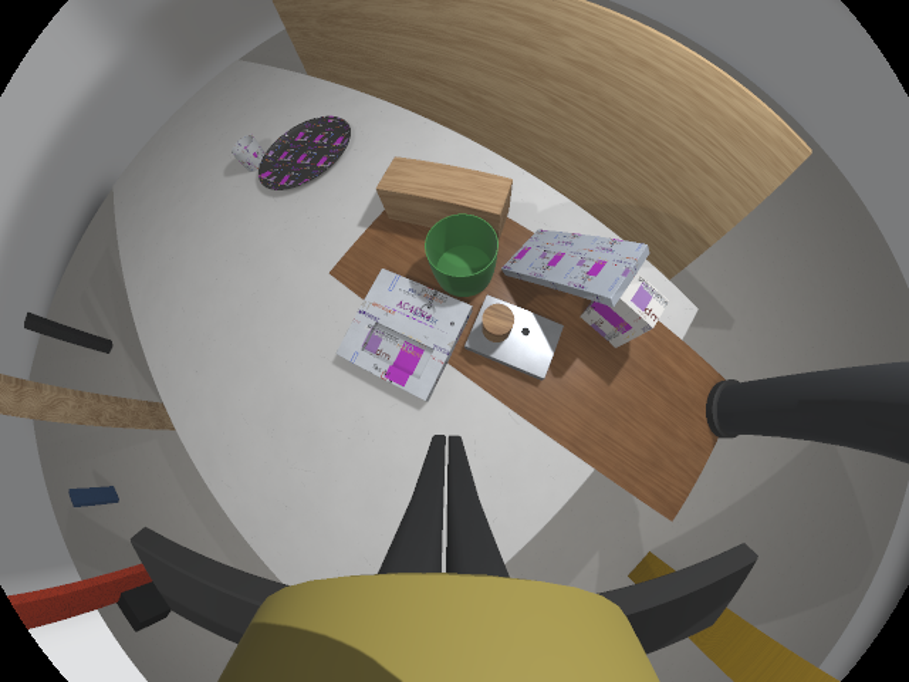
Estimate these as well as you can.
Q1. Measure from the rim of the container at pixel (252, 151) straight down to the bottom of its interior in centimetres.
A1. 6 centimeters.

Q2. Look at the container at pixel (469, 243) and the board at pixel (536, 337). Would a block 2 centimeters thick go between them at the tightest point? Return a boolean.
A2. False

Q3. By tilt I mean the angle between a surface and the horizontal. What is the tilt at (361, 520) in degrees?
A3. 0°.

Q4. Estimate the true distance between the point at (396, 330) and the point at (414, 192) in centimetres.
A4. 18 centimeters.

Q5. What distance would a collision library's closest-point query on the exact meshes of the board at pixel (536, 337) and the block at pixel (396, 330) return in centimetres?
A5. 1 centimeter.

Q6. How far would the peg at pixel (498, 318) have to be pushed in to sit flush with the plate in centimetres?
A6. 4 centimeters.

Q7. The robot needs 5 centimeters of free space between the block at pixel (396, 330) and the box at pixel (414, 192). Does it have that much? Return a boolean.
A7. True

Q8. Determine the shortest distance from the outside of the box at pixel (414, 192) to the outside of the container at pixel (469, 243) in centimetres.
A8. 1 centimeter.

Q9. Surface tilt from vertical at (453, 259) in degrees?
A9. 90°.

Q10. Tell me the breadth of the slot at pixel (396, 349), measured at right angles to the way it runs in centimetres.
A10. 4 centimeters.

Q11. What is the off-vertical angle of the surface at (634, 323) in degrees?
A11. 1°.

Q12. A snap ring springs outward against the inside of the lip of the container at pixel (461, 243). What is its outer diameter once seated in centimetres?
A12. 8 centimeters.

